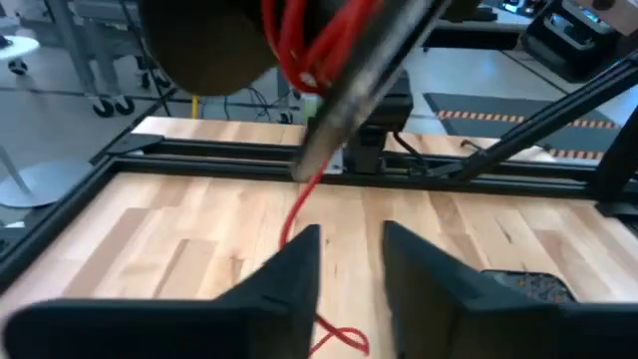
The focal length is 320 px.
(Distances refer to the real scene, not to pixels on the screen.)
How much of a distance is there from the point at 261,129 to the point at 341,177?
0.211 metres

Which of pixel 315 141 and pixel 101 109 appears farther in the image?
pixel 101 109

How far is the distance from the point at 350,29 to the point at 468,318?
2.41 inches

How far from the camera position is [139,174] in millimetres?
470

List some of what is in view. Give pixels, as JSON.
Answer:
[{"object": "red cord", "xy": [297, 208]}]

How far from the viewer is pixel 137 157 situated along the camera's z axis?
0.471 metres

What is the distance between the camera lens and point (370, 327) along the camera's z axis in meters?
0.301

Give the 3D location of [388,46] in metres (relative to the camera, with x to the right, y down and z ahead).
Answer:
(0.013, -0.028, 0.065)

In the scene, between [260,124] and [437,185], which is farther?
[260,124]

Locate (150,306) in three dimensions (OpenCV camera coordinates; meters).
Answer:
(-0.019, 0.013, 0.035)

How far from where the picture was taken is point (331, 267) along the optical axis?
0.355m

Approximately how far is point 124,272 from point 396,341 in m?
0.281

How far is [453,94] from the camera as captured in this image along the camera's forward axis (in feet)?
9.207

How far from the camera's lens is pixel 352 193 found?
0.463 meters

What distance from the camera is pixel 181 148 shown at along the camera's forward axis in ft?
1.649

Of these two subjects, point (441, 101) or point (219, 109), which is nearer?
point (219, 109)

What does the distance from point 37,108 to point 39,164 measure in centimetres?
81.6

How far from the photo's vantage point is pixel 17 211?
1.393 metres
